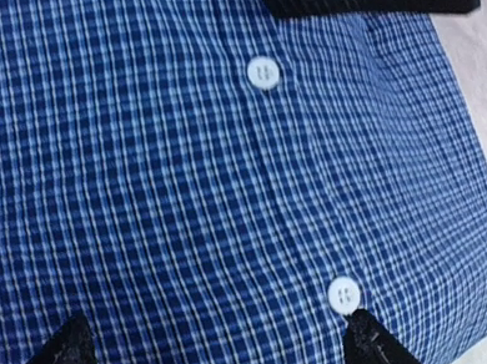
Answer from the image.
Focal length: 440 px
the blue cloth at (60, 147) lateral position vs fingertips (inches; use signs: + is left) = 2.0
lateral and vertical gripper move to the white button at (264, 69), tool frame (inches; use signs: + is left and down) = [-0.8, -1.1]
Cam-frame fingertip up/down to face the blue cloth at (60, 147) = up
